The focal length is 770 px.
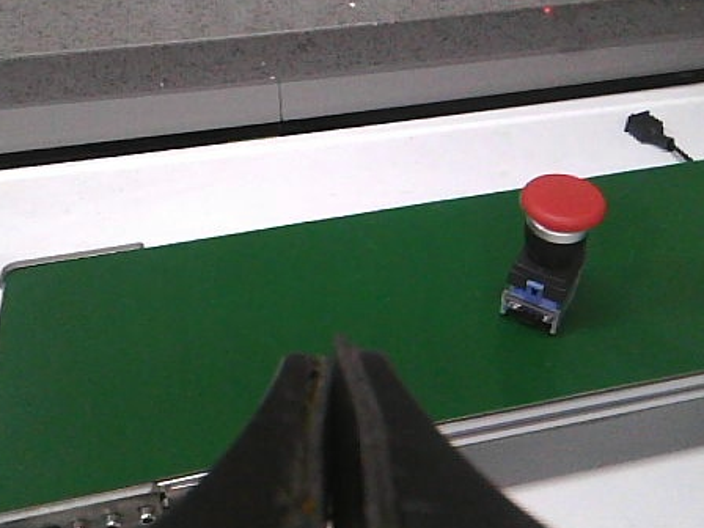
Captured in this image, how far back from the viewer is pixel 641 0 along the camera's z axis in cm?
60.3

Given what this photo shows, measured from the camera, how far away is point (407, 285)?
0.420m

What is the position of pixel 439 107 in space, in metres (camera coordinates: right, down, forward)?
(0.074, -0.132, 0.650)

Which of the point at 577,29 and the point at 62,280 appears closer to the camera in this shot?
the point at 62,280

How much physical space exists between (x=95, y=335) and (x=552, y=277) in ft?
0.753

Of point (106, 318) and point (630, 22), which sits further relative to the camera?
point (630, 22)

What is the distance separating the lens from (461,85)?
638mm

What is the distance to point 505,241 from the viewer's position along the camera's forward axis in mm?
444

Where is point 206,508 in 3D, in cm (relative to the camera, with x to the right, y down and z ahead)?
(-1.4, 2.3, 7.5)

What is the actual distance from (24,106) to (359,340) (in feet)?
1.127

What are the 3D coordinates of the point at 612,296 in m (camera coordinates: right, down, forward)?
(0.137, 0.017, 0.413)

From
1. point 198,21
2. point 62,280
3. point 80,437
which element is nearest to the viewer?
point 80,437

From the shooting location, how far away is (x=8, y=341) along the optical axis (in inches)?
15.38

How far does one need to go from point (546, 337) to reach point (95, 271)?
0.244m

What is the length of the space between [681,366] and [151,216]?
1.197 feet

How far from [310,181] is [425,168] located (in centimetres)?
9.1

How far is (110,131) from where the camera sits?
1.984 ft

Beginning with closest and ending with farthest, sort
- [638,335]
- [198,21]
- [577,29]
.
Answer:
1. [638,335]
2. [198,21]
3. [577,29]

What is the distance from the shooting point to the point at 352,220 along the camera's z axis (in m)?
0.456

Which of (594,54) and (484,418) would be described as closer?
(484,418)

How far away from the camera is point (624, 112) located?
2.135 ft

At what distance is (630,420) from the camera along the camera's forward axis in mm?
392

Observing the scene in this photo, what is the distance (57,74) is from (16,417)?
29.2cm
